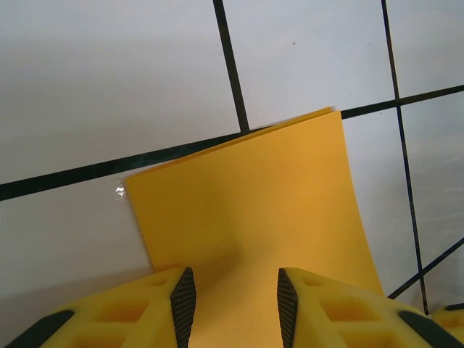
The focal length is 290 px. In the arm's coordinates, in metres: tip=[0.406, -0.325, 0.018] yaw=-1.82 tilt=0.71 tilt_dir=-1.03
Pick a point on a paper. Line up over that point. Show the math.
Paper: at (253, 210)
Going straight down, the gripper lands at: (223, 273)
Offset right in the picture: about 0.013 m
Offset up in the picture: about 0.021 m
Picture right, in the arm's axes = (cos(yaw), sin(yaw)) = (cos(-1.82), sin(-1.82)) = (-0.247, -0.969)
Picture up, in the arm's axes = (-sin(yaw), cos(yaw)) = (0.969, -0.247)
Move = offset right * picture right + offset up * picture up = 0.013 * (-0.247, -0.969) + 0.021 * (0.969, -0.247) = (0.017, -0.018) m
New position = tip + move = (0.406, -0.325) + (0.017, -0.018) = (0.423, -0.343) m
Distance to move = sqrt(0.017^2 + (-0.018)^2) = 0.025 m
Lined up before the move (within 0.02 m)? 0.025 >= 0.02, so no
